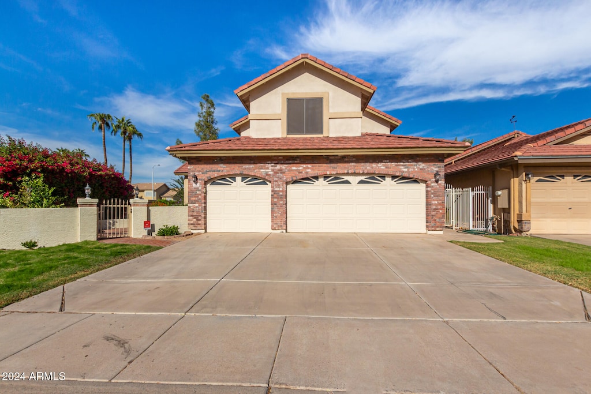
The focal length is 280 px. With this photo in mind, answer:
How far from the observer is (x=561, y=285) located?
17.6 feet

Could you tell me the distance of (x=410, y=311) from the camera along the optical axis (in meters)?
4.27

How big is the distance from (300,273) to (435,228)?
26.0 ft

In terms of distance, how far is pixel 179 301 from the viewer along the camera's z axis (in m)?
4.61

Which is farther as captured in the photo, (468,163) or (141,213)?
(468,163)

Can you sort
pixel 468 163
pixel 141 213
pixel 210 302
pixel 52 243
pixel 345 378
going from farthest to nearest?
1. pixel 468 163
2. pixel 141 213
3. pixel 52 243
4. pixel 210 302
5. pixel 345 378

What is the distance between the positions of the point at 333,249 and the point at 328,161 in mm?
4562

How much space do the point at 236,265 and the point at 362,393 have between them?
15.5 feet

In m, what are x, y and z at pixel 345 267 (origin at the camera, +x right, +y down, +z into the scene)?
(1.17, 1.64, 6.66)

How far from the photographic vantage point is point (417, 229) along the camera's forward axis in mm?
11914

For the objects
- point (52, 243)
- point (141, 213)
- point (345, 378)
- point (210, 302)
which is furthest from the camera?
point (141, 213)

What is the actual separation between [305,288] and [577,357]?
3588 mm

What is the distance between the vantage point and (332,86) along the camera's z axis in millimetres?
13289

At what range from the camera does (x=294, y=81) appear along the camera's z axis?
1343cm

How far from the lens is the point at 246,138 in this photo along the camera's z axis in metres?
13.4

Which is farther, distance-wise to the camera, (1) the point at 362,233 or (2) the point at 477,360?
(1) the point at 362,233

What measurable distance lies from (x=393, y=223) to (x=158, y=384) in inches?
422

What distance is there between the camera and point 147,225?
36.8ft

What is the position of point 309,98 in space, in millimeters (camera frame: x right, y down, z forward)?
(660, -4582, 13305)

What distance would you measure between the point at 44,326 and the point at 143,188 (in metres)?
77.4

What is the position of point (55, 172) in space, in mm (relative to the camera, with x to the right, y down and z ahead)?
(-10383, -1075, 12336)

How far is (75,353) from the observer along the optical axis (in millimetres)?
3141

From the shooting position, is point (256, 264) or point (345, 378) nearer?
point (345, 378)
